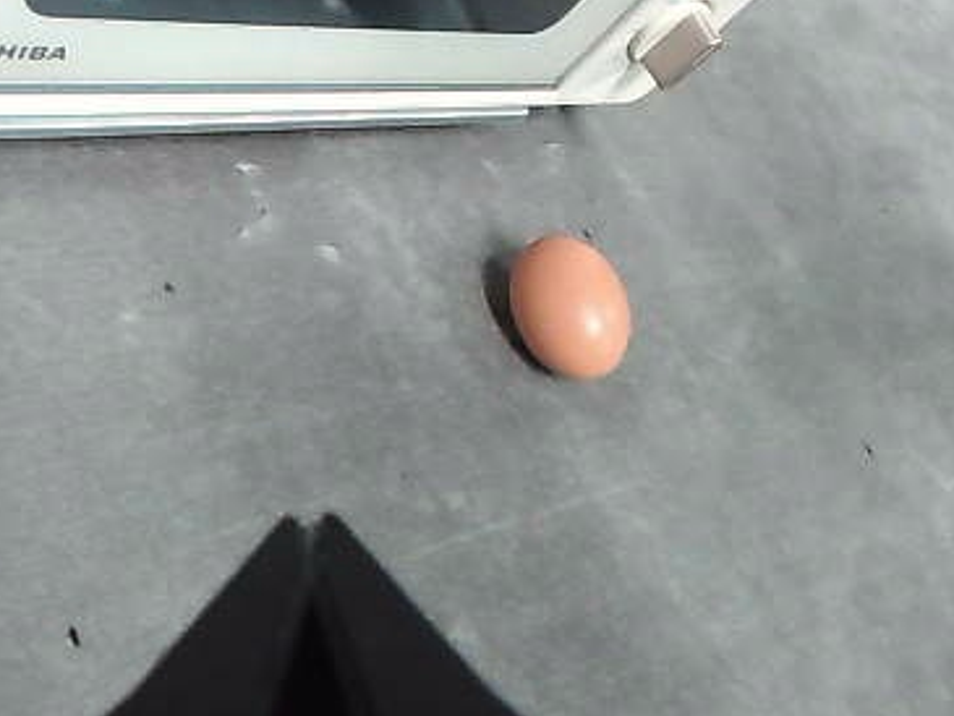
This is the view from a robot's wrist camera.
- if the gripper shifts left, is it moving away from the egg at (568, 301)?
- Yes
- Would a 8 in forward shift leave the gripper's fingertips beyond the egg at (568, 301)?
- No
